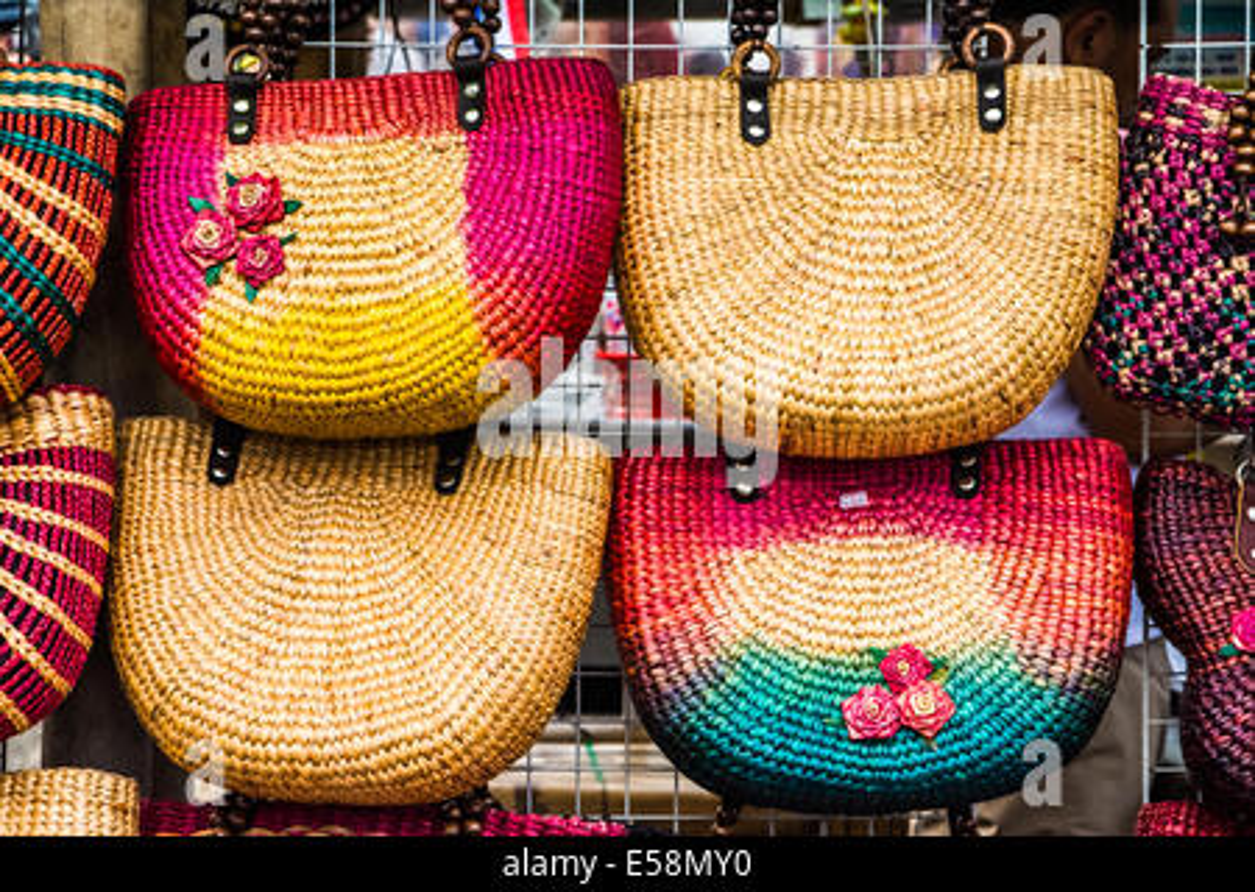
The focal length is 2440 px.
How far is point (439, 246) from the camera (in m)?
1.604
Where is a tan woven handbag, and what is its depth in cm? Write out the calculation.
Pixel: (350, 609)
Edges: (115, 614), (589, 597)
Apparent span = √((589 − 115)² + (614 − 597)²) = 474 px
True span ≈ 31.8 cm
Depth = focal length × true span ÷ apparent span = 2440 × 31.8 ÷ 474 = 163.7 cm
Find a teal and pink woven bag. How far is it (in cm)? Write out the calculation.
Pixel: (874, 620)
Edges: (617, 636), (1125, 597)
Apparent span = √((1125 − 617)² + (636 − 597)²) = 509 px
True span ≈ 34.7 cm
Depth = focal length × true span ÷ apparent span = 2440 × 34.7 ÷ 509 = 166.3 cm
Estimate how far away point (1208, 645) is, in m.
1.681
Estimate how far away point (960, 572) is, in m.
1.675
